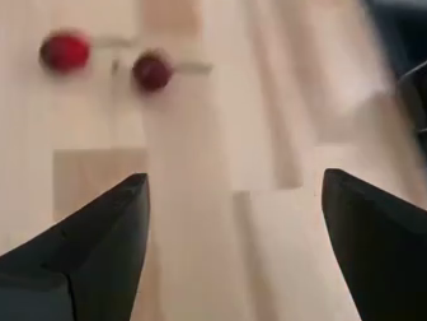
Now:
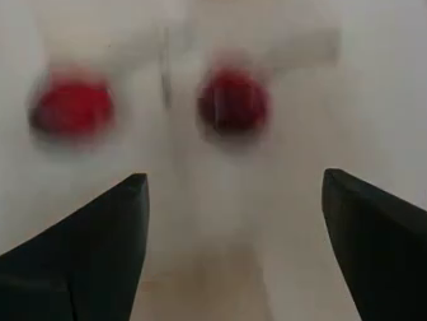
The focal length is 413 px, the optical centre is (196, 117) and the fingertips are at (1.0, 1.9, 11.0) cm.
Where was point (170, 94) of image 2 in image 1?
[117, 67]
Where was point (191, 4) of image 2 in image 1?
[136, 27]
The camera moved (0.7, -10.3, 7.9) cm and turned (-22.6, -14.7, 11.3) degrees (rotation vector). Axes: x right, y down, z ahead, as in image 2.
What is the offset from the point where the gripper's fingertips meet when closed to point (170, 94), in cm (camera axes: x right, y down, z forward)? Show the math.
Match in image 1: (117, 67)
Lens distortion: small
Corrected for the turn = (117, 67) rotated by (22.6, 14.7, -11.3) degrees = (195, -105)
Shift in y = -105 − 94 = -199 px
Pixels from centre = -105 − 117 = -222 px
Depth = (focal length × move down − pixels from centre × move ahead) / shift = (413 × (-10.3) − (-222) × 7.9) / (-199) = (-4253.9 − (-1753.8)) / (-199) = -2500.1 / (-199) = 12.6 cm
Right of the camera = (x − centre x) × depth / focal length = (170 − 196) × 12.6 / 413 = -0.8 cm
Down from the camera = (y − centre y) × depth / focal length = (94 − 117) × 12.6 / 413 = -0.7 cm
Offset = (right, down, depth) − fingertips = (-0.8, -0.7, 12.6) − (1.0, 1.9, 11.0) = (-1.8, -2.6, 1.6) cm
Between the fingers? no
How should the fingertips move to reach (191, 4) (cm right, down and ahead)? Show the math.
Match in image 1: (136, 27)
Lens distortion: small
Corrected for the turn = (136, 27) rotated by (22.6, 14.7, -11.3) degrees = (205, -162)
Shift in y = -162 − 4 = -166 px
Pixels from centre = -162 − 117 = -279 px
Depth = (focal length × move down − pixels from centre × move ahead) / shift = (413 × (-10.3) − (-279) × 7.9) / (-166) = (-4253.9 − (-2204.1)) / (-166) = -2049.8 / (-166) = 12.3 cm
Right of the camera = (x − centre x) × depth / focal length = (191 − 196) × 12.3 / 413 = -0.1 cm
Down from the camera = (y − centre y) × depth / focal length = (4 − 117) × 12.3 / 413 = -3.4 cm
Offset = (right, down, depth) − fingertips = (-0.1, -3.4, 12.3) − (1.0, 1.9, 11.0) = (-1.1, -5.3, 1.3) cm
Between the fingers? no
